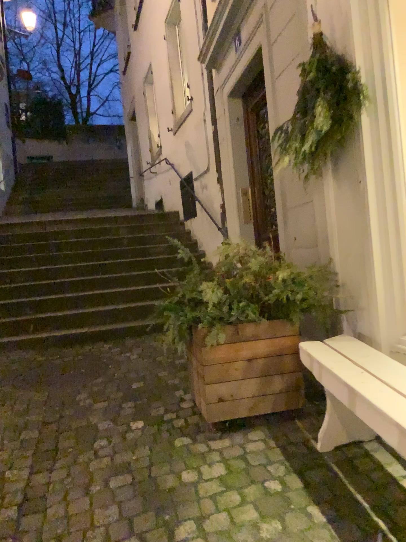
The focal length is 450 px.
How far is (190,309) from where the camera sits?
2.43 m

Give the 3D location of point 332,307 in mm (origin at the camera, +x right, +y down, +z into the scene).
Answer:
(697, 225, 2416)

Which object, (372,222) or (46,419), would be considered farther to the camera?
(46,419)

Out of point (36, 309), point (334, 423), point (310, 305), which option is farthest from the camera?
point (36, 309)

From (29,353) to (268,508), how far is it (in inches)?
119

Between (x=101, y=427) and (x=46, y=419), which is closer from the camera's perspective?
(x=101, y=427)

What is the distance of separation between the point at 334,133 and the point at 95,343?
10.4 ft

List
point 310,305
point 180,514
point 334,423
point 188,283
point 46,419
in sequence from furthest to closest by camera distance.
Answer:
point 46,419, point 188,283, point 310,305, point 334,423, point 180,514

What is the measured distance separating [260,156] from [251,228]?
2.10 ft

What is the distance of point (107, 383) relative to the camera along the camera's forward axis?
3.26 m

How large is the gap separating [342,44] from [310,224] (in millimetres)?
979

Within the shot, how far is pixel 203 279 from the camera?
8.14ft

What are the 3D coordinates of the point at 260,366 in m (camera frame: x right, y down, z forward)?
(0.30, 0.51, 2.29)

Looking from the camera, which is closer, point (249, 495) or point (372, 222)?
point (249, 495)

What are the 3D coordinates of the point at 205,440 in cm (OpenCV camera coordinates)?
(2, 88, 226)

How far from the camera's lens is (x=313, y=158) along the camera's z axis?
2.17 metres

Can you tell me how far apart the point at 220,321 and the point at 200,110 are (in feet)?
11.0

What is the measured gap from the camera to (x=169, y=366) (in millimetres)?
3498

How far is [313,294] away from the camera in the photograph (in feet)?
7.50

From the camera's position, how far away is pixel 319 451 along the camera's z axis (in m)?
2.05

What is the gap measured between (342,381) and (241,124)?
2990mm

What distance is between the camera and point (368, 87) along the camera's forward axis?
1.99m

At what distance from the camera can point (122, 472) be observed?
2080 mm
